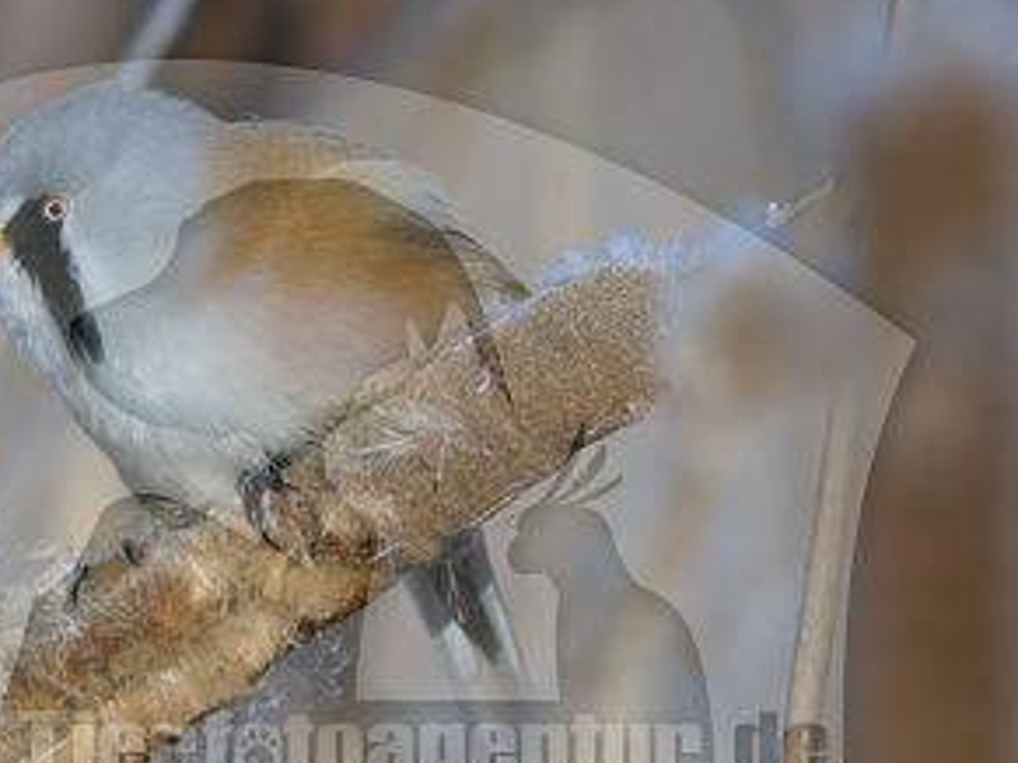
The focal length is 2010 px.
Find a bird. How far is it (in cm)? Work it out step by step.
Location: (232, 299)
Edges: (8, 131), (519, 670)
Size in the image = √((519 − 8)² + (670 − 131)²) = 743 px
Actual size ≈ 11.0 cm
Distance from the camera = focal length × actual size ÷ size in the image = 2010 × 11.0 ÷ 743 = 29.8 cm
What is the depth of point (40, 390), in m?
0.308
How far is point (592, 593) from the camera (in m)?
0.305
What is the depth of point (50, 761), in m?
0.252
